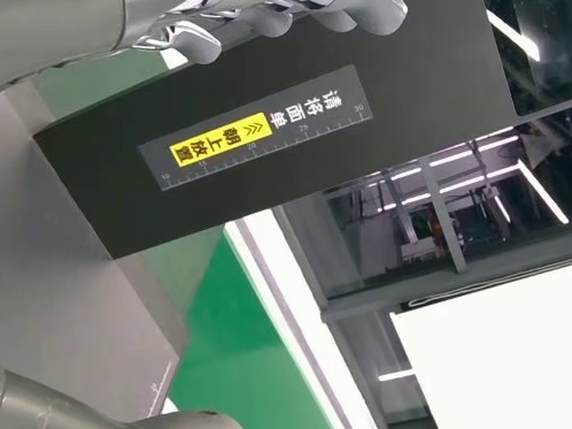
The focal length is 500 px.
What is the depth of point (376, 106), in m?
0.40
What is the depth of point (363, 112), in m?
0.40
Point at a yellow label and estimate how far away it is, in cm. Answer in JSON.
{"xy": [241, 132], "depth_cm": 42.5}
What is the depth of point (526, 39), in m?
0.36
